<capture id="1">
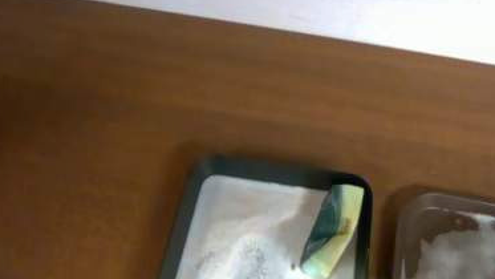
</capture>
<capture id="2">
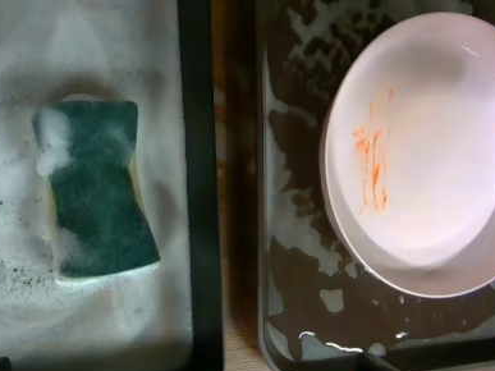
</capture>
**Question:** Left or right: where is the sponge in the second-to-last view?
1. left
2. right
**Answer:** 2. right

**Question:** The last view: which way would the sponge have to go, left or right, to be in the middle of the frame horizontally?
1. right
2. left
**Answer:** 1. right

